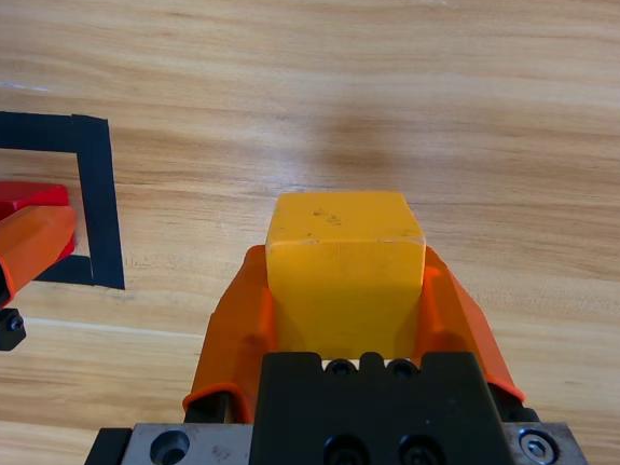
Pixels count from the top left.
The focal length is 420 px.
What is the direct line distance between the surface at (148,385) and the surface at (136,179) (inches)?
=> 5.6
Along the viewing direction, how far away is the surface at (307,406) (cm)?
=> 7.2
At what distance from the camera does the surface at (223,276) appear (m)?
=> 0.253
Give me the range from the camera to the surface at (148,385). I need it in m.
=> 0.288
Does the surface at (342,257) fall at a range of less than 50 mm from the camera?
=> no
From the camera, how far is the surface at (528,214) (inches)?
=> 8.8
